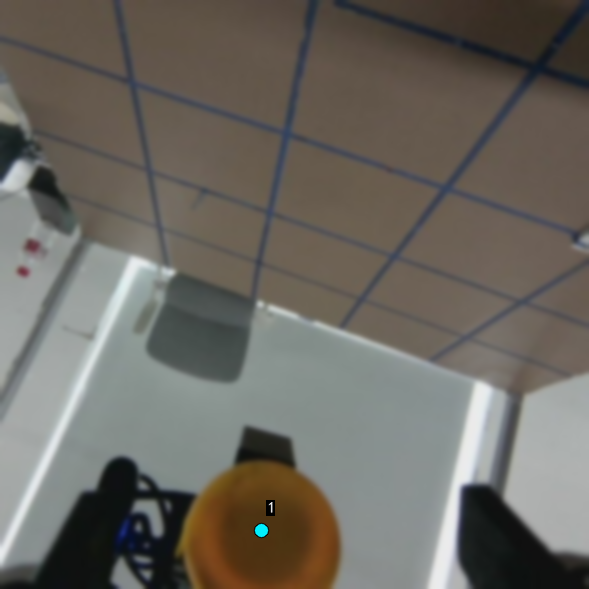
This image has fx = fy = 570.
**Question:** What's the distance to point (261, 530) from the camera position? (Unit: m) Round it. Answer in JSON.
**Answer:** {"value_m": 0.14}

